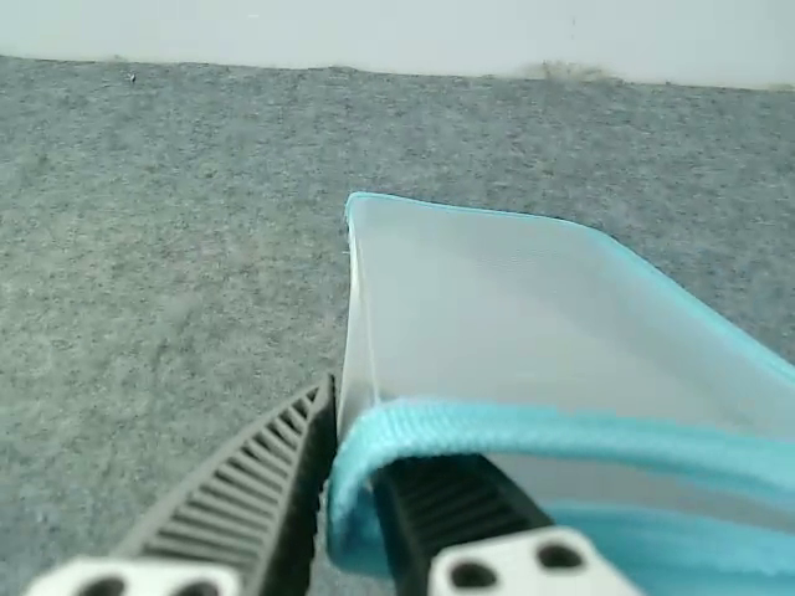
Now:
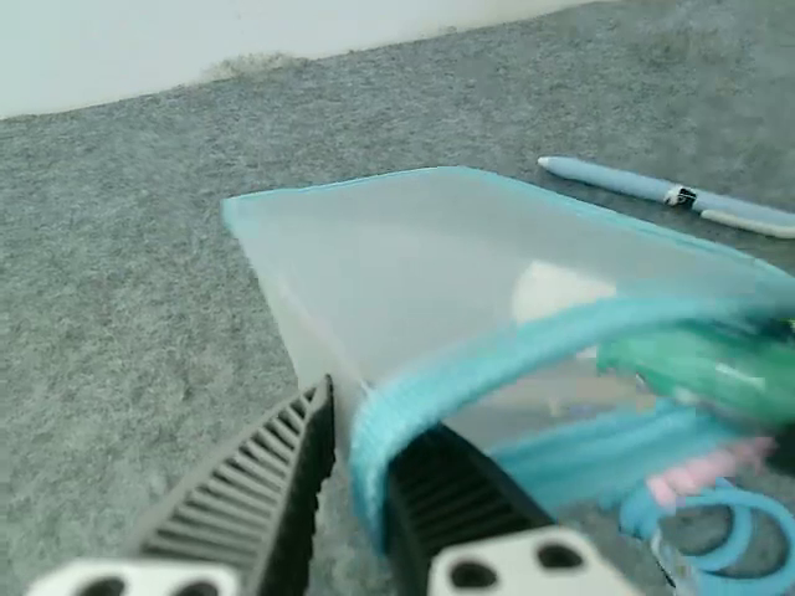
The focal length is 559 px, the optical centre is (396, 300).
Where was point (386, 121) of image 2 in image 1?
[696, 165]
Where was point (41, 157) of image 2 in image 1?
[358, 109]
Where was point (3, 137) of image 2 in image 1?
[329, 83]
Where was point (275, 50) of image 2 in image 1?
[595, 64]
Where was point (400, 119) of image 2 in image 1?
[711, 168]
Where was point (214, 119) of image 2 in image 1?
[518, 117]
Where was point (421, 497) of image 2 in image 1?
on the gripper
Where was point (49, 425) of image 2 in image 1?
[328, 356]
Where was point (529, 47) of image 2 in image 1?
out of view
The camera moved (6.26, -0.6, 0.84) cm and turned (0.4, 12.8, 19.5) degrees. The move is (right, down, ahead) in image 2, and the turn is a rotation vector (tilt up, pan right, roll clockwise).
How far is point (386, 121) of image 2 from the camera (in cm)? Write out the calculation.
Same point in image 1: (696, 165)
Lens distortion: small
With the camera's turn undone = (696, 165) rotated by (-0.4, -12.8, -19.5) degrees = (497, 114)
Parallax in x = 497 - 386 = 111 px
Pixels from centre = 497 - 396 = 101 px
Depth = (focal length * move right - pixels from centre * move ahead) / parallax = (559 * 6.26 - 101 * 0.84) / 111 = (3499.34 - 84.84) / 111 = 3414.5 / 111 = 30.8 cm
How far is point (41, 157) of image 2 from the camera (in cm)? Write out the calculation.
Same point in image 1: (358, 109)
Lens distortion: small
With the camera's turn undone = (358, 109) rotated by (-0.4, -12.8, -19.5) degrees = (165, 150)
Parallax in x = 165 - 41 = 124 px
Pixels from centre = 165 - 396 = -231 px
Depth = (focal length * move right - pixels from centre * move ahead) / parallax = (559 * 6.26 - (-231) * 0.84) / 124 = (3499.34 - (-194.04)) / 124 = 3693.38 / 124 = 29.8 cm
